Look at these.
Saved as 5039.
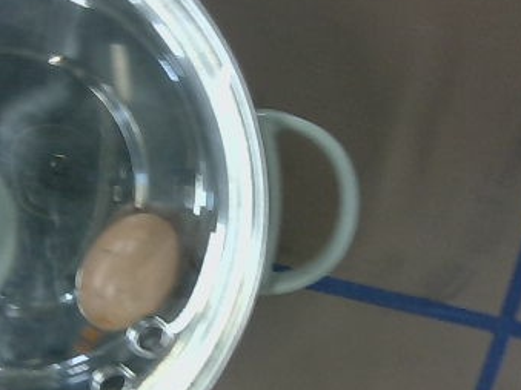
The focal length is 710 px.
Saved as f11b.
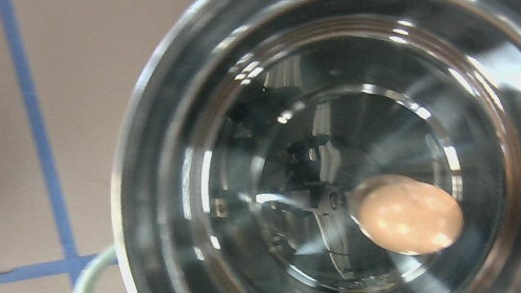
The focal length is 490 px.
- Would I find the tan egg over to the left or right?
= right
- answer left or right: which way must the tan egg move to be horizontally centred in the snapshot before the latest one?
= right
